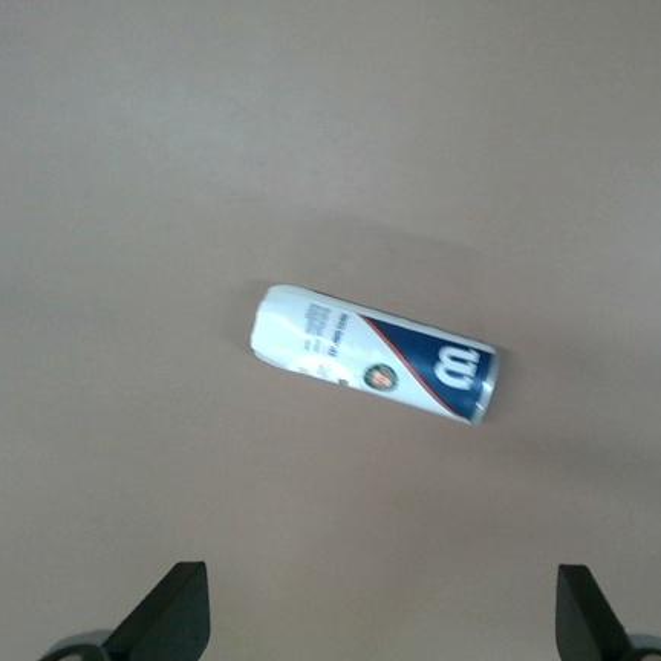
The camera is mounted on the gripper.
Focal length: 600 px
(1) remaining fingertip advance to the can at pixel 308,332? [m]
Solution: The can at pixel 308,332 is 0.348 m ahead.
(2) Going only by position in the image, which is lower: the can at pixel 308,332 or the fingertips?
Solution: In the image, the fingertips appear lower than the can at pixel 308,332.
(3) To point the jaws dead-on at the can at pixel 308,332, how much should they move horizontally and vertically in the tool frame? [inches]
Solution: Move 3.3 in to the left and 2.6 in up.
